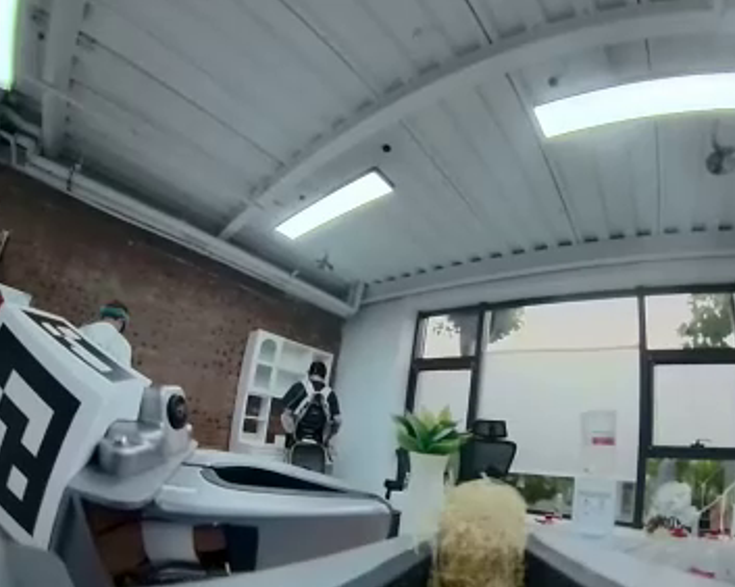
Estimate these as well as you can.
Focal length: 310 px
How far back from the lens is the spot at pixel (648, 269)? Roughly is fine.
About 2.10 m
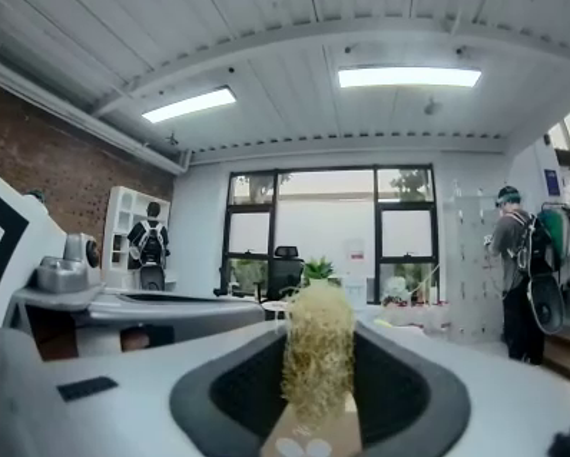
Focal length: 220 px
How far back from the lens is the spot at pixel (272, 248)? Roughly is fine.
About 3.64 m
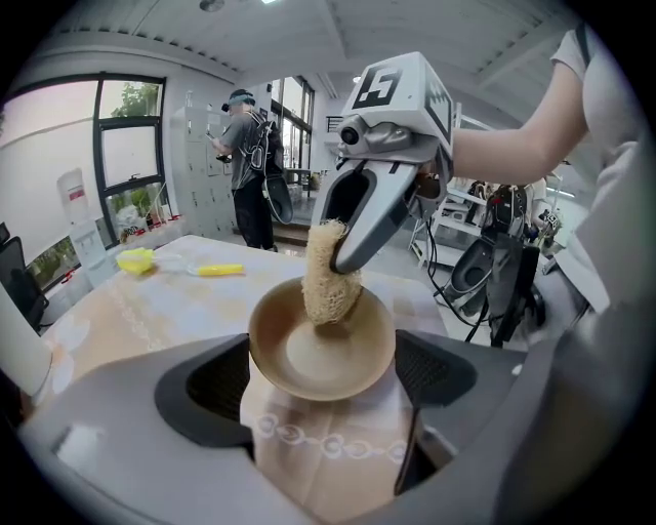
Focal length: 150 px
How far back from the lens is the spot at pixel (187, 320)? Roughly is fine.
About 0.14 m
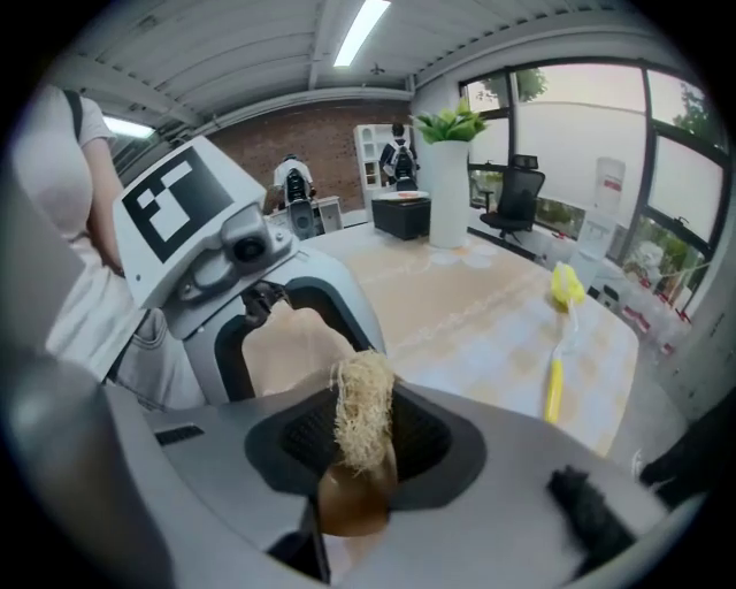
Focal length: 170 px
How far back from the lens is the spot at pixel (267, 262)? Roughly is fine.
About 0.11 m
